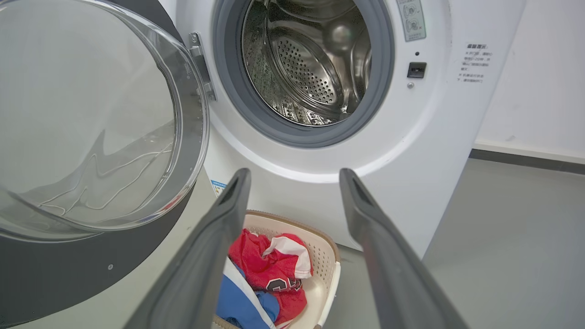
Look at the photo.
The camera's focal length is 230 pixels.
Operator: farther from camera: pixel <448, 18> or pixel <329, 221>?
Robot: My answer is pixel <329, 221>.
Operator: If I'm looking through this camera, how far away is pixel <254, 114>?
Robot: Roughly 502 mm from the viewpoint.
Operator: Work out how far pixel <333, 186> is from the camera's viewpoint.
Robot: 487 mm or so.
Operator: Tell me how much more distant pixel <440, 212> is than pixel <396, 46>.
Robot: Approximately 98 mm.
